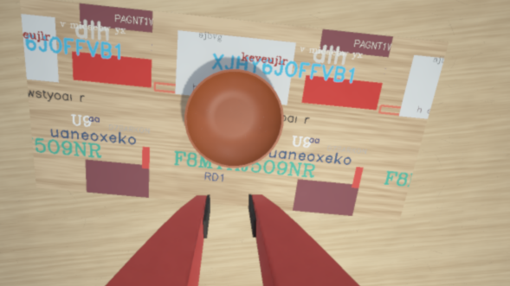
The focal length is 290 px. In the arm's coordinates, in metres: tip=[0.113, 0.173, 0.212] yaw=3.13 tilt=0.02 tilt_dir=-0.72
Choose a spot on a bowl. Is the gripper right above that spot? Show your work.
Bowl: at (234, 118)
Where the gripper would land: (231, 118)
Gap right in the image ≈ 0.004 m
Gap up in the image ≈ 0.000 m
Image right, in the arm's axes = (cos(yaw), sin(yaw)) = (cos(3.13), sin(3.13)) = (-1.000, 0.012)
Image up, in the arm's axes = (-sin(yaw), cos(yaw)) = (-0.012, -1.000)
Move = gap right * image right + gap up * image up = 0.004 * (-1.000, 0.012) + 0.000 * (-0.012, -1.000) = (-0.004, 0.000) m
Goal = tip + move = (0.113, 0.173) + (-0.004, 0.000) = (0.109, 0.173) m
Length of the move = sqrt((-0.004)^2 + 0.000^2) = 0.004 m
Lined up (within 0.02 m)? 0.004 < 0.02, so yes
